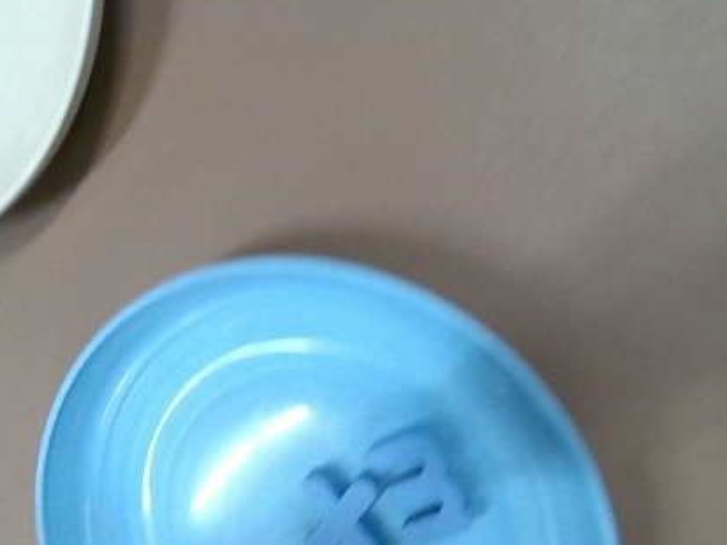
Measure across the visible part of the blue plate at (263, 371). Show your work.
True span ≈ 18.6 cm
Edges: (42, 447), (596, 475)
Span in pixels = √((596 - 42)² + (475 - 447)²) = 555 px
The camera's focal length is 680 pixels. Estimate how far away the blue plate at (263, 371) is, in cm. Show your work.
Distance = focal length × true span / span in pixels = 680 × 18.6 / 555 = 22.8 cm
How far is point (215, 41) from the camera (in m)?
0.227
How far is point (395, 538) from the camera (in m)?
0.230
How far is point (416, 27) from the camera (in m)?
0.208
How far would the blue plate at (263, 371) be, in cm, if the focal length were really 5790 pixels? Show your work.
Distance = focal length × true span / span in pixels = 5790 × 18.6 / 555 = 194.0 cm
